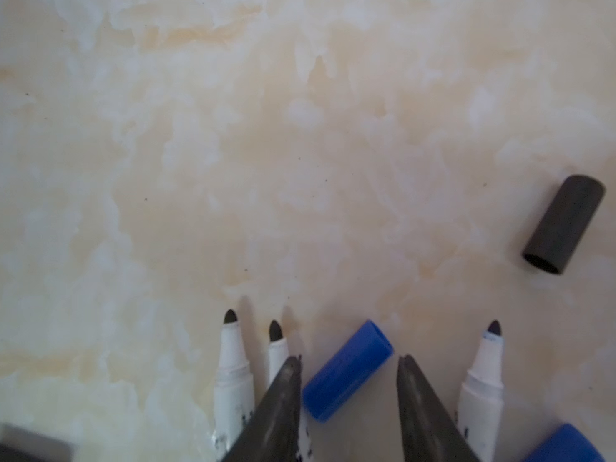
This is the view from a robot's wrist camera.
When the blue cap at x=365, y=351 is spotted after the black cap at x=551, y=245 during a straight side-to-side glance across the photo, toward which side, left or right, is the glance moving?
left
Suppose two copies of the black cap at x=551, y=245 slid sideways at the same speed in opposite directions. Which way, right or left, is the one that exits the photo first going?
right
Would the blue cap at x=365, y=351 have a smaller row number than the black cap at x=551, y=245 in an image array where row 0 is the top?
no
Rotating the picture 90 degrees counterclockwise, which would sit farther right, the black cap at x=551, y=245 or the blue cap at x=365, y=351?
the blue cap
